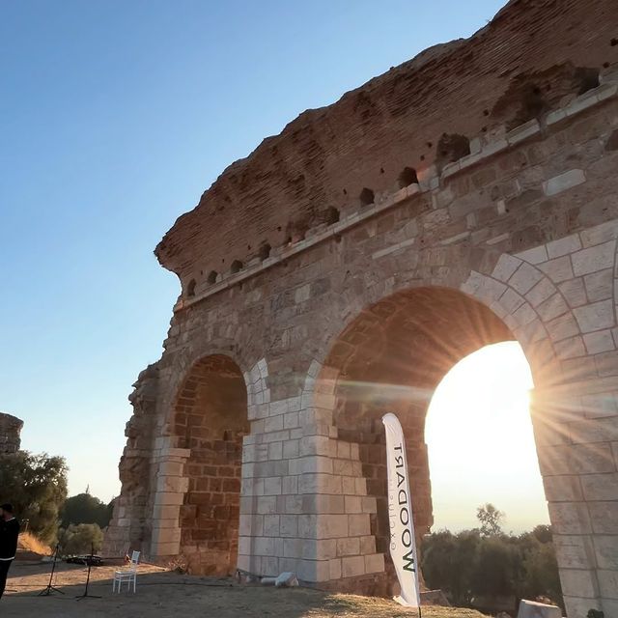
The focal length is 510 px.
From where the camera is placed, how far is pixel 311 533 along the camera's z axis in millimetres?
5969

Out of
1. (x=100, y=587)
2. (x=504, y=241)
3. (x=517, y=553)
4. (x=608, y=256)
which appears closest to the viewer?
(x=608, y=256)

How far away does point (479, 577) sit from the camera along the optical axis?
2283 centimetres

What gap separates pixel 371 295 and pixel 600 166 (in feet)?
9.11

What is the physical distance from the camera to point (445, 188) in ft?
19.9

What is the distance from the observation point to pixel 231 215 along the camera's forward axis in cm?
898

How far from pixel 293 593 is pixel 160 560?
4012 mm

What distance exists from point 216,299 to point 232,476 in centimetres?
353

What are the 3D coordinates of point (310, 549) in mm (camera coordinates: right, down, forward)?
(17, 2788, 5918)

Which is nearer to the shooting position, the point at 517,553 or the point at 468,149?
the point at 468,149

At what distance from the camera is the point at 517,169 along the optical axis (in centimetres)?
546

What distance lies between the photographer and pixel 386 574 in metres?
6.63

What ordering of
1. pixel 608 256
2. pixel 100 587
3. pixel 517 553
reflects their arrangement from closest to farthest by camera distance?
pixel 608 256, pixel 100 587, pixel 517 553

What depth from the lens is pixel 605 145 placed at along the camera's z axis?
4.82 m

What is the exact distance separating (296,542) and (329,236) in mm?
3986

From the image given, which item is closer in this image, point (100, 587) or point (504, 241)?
point (504, 241)

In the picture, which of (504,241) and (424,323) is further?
(424,323)

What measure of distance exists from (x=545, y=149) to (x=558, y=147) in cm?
14

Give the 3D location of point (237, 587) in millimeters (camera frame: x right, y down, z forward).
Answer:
(-868, 3363, 6172)

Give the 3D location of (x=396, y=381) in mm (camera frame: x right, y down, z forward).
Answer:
(1322, 1103, 7734)

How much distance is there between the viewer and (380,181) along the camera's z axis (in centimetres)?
688

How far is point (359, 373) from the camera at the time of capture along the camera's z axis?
7062 mm

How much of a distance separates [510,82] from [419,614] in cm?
542
